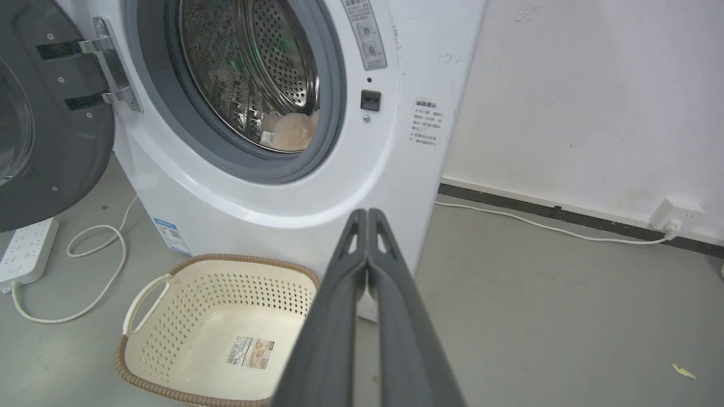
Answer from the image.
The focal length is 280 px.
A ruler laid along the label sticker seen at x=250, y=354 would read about 8.2 centimeters.
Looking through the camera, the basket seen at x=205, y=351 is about 54.4 centimeters away.
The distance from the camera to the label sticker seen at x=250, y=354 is 54.3 centimeters.
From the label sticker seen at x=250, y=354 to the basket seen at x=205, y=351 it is 9.2 centimeters.
